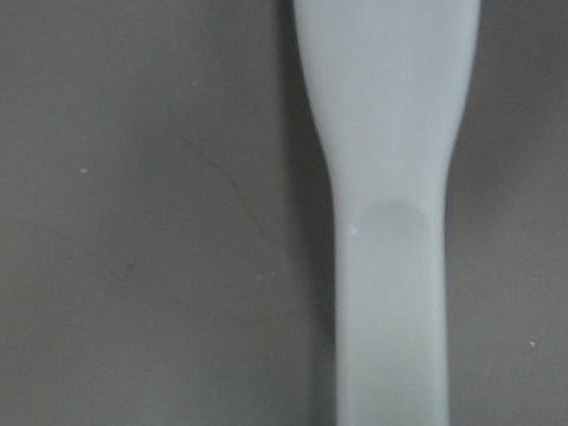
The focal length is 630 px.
<question>Is point (256, 323) more than 400 millimeters from where the picture was taken?</question>
<answer>No</answer>
<question>Which sits closer to the camera, point (376, 167) or point (239, 4), in this frame?</question>
<answer>Point (376, 167)</answer>
<question>Out of point (347, 320) and point (167, 314), which is closer in?</question>
<answer>Point (347, 320)</answer>
<question>I want to know how far point (473, 356) is from point (347, 320). Use mm. No need to be exact.</question>
<answer>115 millimeters</answer>
<question>camera to point (518, 304) distance pls
Use mm. No need to be exact.</question>
<answer>224 millimeters</answer>
<question>How far is it from point (239, 4) over to point (376, 167)? Use mm. No need to be exact.</question>
<answer>102 millimeters</answer>
